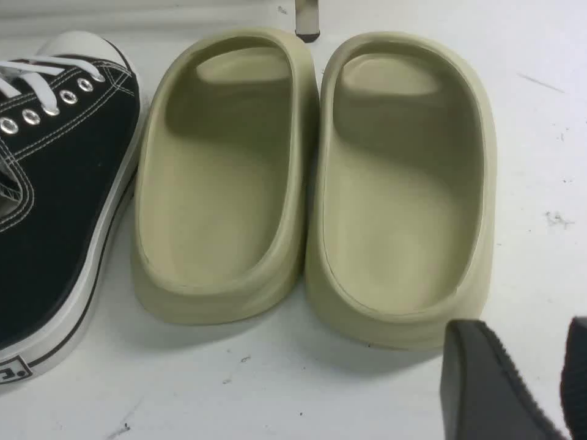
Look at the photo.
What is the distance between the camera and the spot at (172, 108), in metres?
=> 0.331 metres
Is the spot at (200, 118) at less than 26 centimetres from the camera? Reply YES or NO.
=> NO
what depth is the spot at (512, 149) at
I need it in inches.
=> 14.2 inches
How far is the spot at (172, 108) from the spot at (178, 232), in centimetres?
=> 8.3 centimetres
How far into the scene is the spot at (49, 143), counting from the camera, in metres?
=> 0.270 metres
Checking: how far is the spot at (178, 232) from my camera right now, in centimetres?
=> 29.4 centimetres
